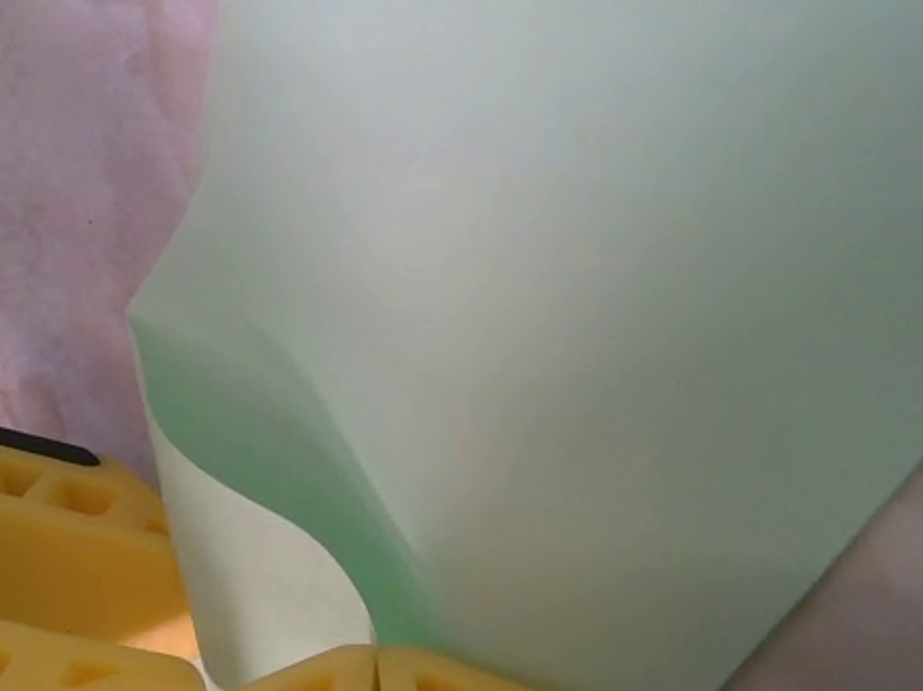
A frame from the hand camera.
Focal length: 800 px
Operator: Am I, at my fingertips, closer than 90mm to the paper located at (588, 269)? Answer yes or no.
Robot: Yes
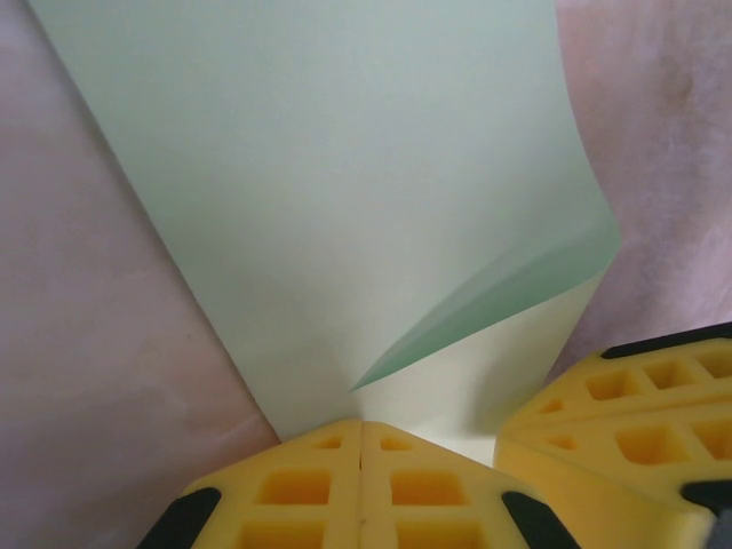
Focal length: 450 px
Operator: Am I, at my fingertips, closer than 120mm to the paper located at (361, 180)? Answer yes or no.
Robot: Yes
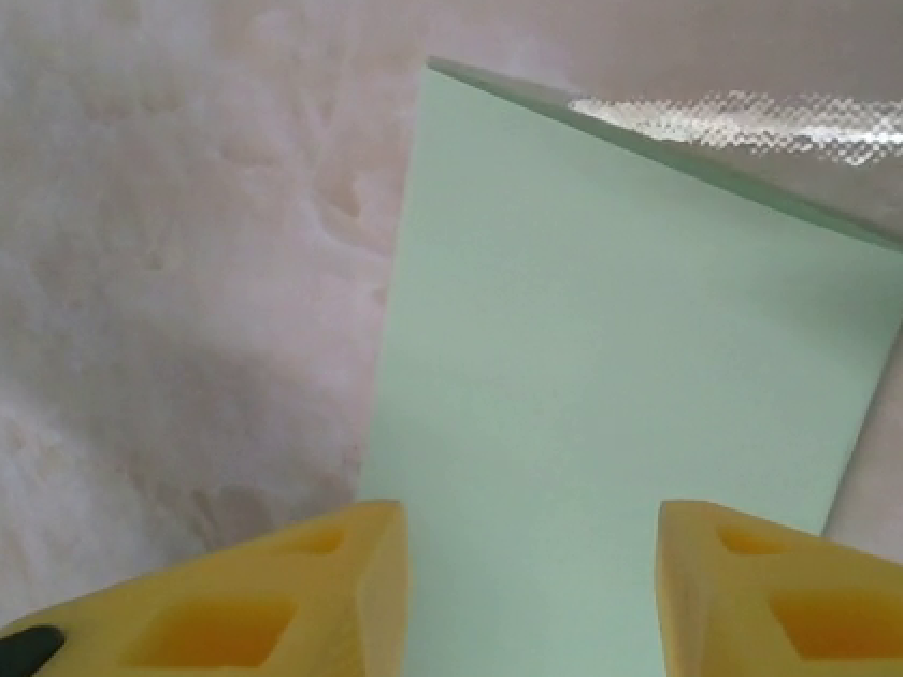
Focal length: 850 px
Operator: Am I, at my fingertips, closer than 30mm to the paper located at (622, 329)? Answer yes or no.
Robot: No
